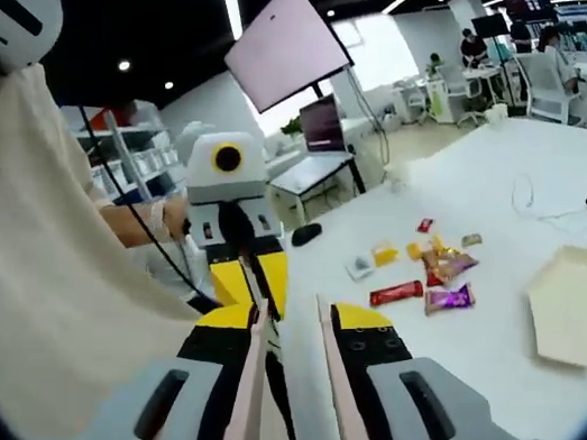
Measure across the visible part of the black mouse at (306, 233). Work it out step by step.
Actual size ≈ 9.2 cm
Opposite edges: (292, 241), (320, 227)
Size in pixels = √((320 - 292)² + (241 - 227)²) = 31 px
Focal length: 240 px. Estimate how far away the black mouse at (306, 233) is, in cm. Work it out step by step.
Depth = focal length × actual size / size in pixels = 240 × 9.2 / 31 = 71.2 cm
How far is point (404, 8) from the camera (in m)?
3.86
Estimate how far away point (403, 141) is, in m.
3.57
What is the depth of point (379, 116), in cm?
476.6
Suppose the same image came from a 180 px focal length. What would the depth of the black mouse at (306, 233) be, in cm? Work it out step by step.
Depth = focal length × actual size / size in pixels = 180 × 9.2 / 31 = 53.4 cm
